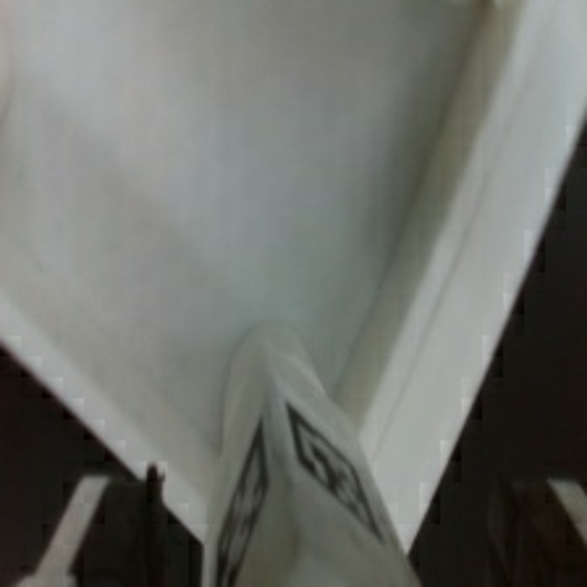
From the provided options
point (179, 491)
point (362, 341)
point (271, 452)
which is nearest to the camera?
point (271, 452)

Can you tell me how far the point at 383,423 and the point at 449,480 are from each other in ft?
0.172

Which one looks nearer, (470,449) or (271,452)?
(271,452)

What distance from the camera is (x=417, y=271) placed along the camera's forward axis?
128 mm

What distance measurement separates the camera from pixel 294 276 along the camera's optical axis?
5.83 inches

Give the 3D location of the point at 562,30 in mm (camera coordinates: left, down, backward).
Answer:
(-79, -44, -124)

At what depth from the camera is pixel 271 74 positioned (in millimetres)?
140

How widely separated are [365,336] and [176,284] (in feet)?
0.217

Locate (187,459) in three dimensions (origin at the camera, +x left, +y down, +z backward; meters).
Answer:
(0.036, 0.031, -0.135)

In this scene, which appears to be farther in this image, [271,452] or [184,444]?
[184,444]

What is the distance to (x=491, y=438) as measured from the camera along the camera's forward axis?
0.547ft

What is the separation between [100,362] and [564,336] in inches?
6.88

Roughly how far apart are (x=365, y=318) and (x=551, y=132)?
6.7cm

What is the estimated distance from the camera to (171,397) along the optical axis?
14.6 cm

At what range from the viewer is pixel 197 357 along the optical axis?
0.478 feet

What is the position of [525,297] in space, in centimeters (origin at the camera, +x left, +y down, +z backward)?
(-8.9, 0.2, -16.3)

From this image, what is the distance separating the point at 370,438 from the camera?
0.426ft

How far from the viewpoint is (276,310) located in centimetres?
14.8

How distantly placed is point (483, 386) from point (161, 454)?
0.121 m

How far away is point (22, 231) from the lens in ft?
0.437

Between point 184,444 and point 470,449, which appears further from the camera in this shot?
point 470,449

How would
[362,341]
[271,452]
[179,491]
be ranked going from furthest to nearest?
[362,341], [179,491], [271,452]
